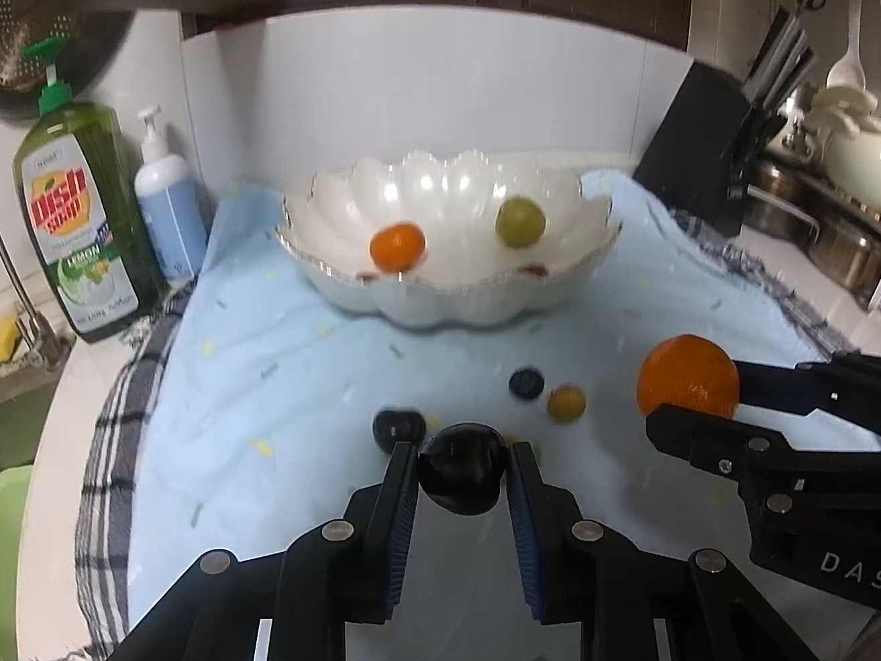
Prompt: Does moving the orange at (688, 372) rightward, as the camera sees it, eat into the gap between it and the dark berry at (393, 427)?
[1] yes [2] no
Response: 2

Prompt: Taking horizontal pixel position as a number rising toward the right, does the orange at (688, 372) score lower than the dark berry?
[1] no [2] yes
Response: 1

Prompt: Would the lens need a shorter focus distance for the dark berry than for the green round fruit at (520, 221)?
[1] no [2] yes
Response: 2

